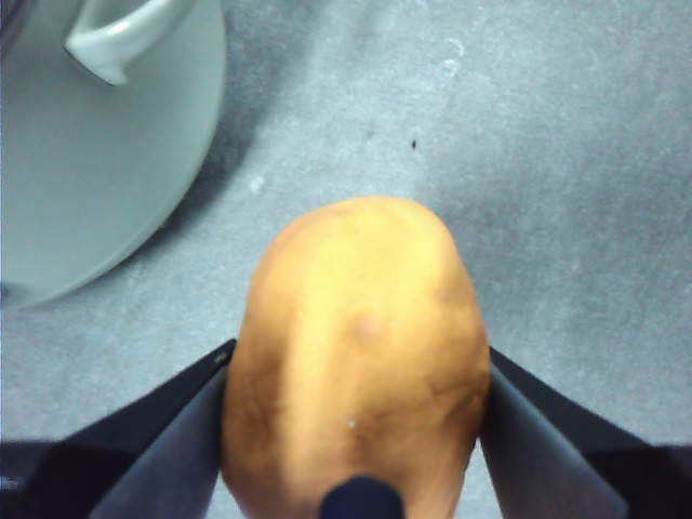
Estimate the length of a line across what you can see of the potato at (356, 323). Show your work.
Physical size: about 5.5 cm
Opposite edges: (356, 198), (356, 475)
Size in the image = 475 - 198 = 277 px
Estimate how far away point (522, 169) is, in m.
0.25
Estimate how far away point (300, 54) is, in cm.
27.5
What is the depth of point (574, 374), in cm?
22.8
